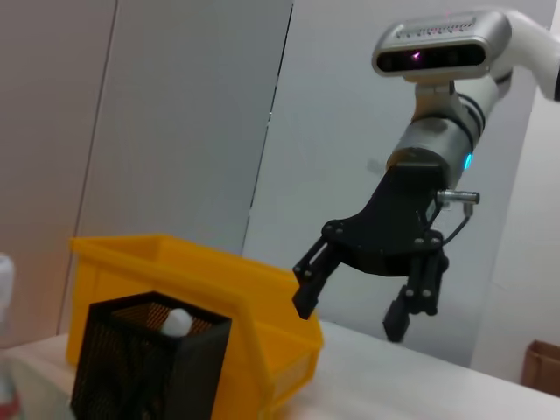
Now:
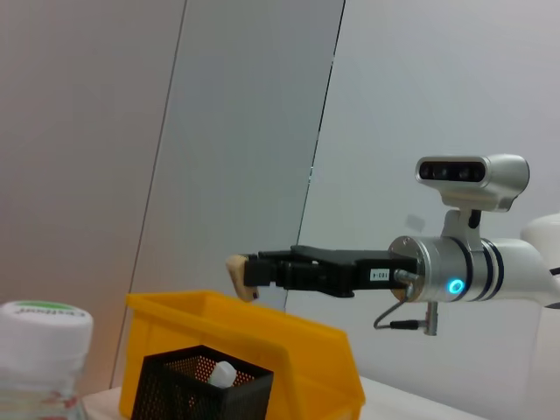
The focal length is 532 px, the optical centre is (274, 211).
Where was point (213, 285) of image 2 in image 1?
[167, 230]
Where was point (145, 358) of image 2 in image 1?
[91, 306]
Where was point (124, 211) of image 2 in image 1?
[67, 147]
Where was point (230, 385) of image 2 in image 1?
[185, 333]
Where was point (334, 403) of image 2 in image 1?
[293, 349]
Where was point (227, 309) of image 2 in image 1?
[182, 254]
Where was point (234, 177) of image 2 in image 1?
[189, 115]
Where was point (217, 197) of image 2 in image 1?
[171, 136]
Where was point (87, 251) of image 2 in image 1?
[25, 190]
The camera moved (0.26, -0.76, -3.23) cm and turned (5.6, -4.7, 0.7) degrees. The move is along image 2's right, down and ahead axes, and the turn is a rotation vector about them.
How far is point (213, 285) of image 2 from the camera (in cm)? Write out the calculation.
In image 1: (167, 230)
Lens distortion: small
With the camera's turn undone = (167, 230) rotated by (-5.6, 4.7, -0.7) degrees = (212, 283)
Shift in y = 283 - 285 = -2 px, too small to triangulate
Depth by eye ≈ 75.4 cm
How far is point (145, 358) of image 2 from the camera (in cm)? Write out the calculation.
In image 1: (91, 306)
Lens distortion: small
With the camera's turn undone = (91, 306) rotated by (-5.6, 4.7, -0.7) degrees = (137, 360)
Shift in x = 137 - 145 = -8 px, too small to triangulate
Depth by eye ≈ 38.1 cm
